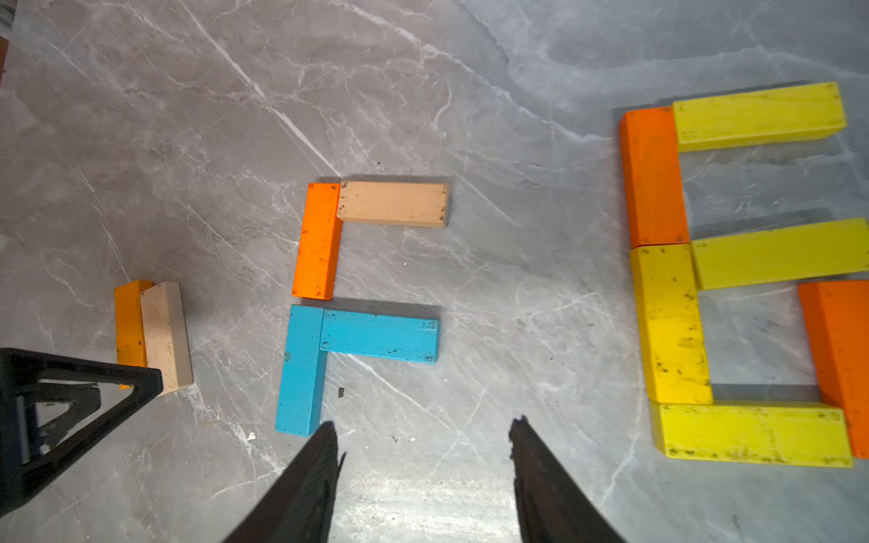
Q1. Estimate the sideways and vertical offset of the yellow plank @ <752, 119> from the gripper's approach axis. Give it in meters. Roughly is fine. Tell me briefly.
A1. You'd move 0.21 meters to the right and 0.08 meters up.

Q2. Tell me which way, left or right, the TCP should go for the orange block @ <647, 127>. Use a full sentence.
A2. For alignment with the orange block @ <647, 127>, the direction of travel is right.

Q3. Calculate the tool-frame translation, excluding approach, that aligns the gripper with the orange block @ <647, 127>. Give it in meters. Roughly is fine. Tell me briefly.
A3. You'd move 0.15 meters to the right and 0.07 meters up.

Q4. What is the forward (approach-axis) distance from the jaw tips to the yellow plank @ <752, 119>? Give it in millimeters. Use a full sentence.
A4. The axial distance from the jaws to the yellow plank @ <752, 119> is 153 millimeters.

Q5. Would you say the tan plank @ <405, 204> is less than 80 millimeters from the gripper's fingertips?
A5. no

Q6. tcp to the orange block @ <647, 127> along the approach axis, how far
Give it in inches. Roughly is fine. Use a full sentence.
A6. Moving straight along its axis, the tool tip reaches the level of the orange block @ <647, 127> after 6 inches.

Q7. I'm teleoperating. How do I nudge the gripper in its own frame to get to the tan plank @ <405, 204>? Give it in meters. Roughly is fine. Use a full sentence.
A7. You'd move 0.02 meters to the left, 0.02 meters up and 0.17 meters forward.

